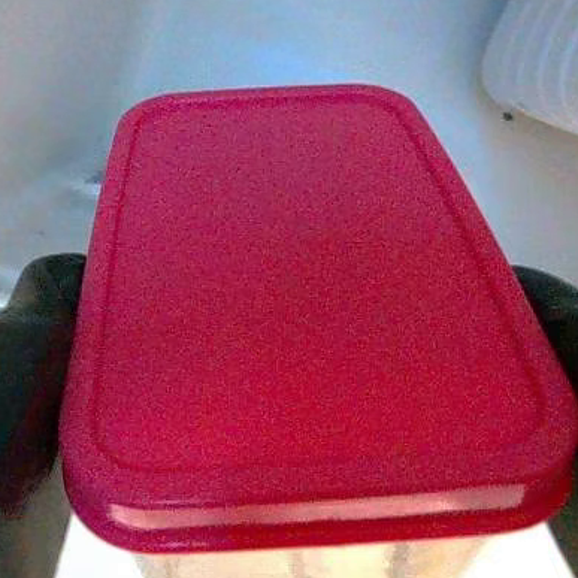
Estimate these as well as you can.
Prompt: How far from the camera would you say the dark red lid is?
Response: That's 76 mm.

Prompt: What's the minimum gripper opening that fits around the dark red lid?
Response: I'd put it at 55 mm.

